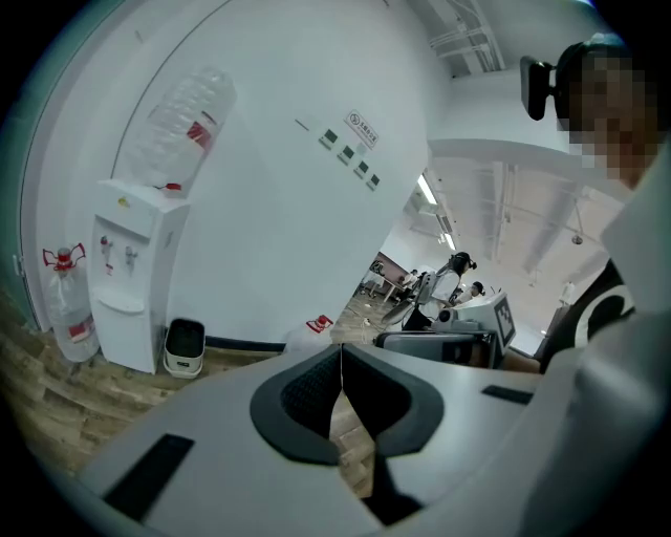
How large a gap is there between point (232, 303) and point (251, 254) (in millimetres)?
323

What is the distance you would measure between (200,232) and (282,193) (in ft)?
1.42

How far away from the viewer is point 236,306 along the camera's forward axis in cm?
82.6

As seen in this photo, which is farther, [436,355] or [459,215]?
[459,215]

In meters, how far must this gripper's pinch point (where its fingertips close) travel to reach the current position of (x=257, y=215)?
0.78

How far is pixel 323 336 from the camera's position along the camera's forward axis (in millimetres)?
988

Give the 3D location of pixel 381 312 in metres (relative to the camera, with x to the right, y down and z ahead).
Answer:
(1.132, 1.168, 3.930)

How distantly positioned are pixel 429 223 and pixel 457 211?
2.943 ft

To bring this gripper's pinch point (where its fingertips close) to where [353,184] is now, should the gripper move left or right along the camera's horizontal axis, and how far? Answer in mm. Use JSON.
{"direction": "right", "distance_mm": 92}

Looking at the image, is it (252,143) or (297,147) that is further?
(297,147)

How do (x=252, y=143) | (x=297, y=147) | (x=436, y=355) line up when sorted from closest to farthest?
(x=436, y=355), (x=252, y=143), (x=297, y=147)

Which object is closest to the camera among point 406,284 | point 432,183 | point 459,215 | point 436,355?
point 436,355

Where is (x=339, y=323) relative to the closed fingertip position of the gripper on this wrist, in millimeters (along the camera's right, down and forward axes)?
(20, 774, 2122)

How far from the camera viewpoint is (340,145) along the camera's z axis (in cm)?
74.6

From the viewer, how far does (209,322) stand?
767 millimetres

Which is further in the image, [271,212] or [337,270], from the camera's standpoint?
[337,270]

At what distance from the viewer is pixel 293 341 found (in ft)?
3.56

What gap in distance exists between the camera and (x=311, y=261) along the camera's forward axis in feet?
3.19

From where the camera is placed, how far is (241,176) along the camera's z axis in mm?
593

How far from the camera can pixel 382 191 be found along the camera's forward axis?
3.329ft

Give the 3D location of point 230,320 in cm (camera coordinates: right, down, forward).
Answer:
(-65.6, 32.8, 83.6)

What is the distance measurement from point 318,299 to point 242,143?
3.356 feet

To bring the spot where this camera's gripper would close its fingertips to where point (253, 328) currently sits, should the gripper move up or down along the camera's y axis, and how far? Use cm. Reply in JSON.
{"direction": "down", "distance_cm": 35.9}

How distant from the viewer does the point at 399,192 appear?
1105mm

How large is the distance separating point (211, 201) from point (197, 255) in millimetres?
265

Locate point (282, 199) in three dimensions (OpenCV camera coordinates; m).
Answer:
(-0.273, -0.336, 0.733)

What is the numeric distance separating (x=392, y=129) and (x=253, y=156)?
91.0 cm
